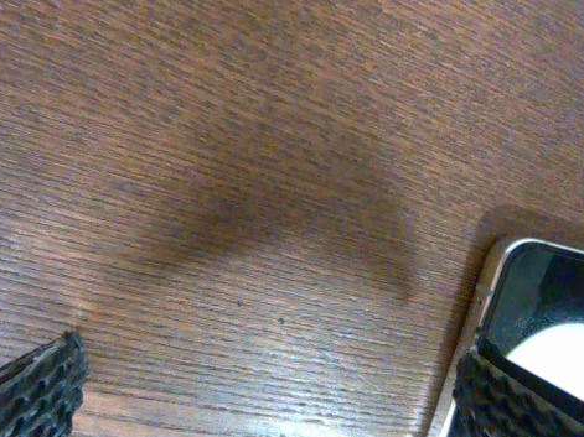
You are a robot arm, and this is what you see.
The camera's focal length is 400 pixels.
The left/right displacement of the phone relative to the tool tip is 89 millimetres to the right.
Counting only the direction the gripper points, the phone is ahead of the jaw tips by 25 millimetres.
